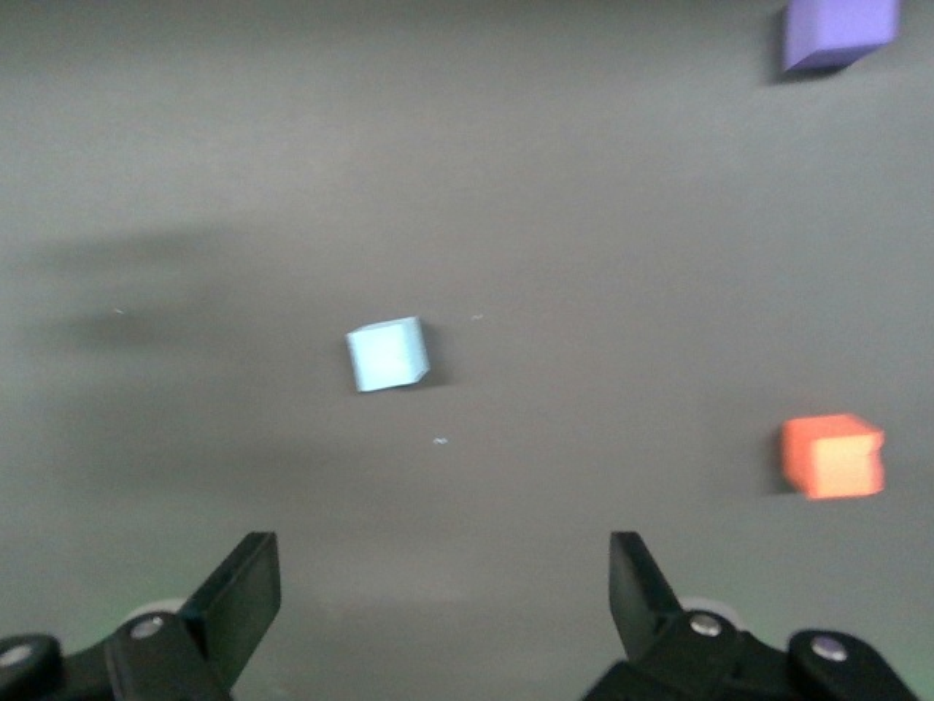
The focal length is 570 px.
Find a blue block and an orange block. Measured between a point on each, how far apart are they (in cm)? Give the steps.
Blue block: at (388, 354), depth ≈ 58.2 cm
Orange block: at (832, 456), depth ≈ 55.4 cm
Gap in the image plane ≈ 45.4 cm
Depth gap = 58.2 - 55.4 = 2.8 cm
Distance = √(gap in the image plane² + depth gap²) = √(45.4² + 2.8²) = 45.5 cm
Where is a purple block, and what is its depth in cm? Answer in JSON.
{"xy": [836, 29], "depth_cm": 48.3}
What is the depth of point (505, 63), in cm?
56.8
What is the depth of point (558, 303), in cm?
61.0
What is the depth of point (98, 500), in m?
0.72
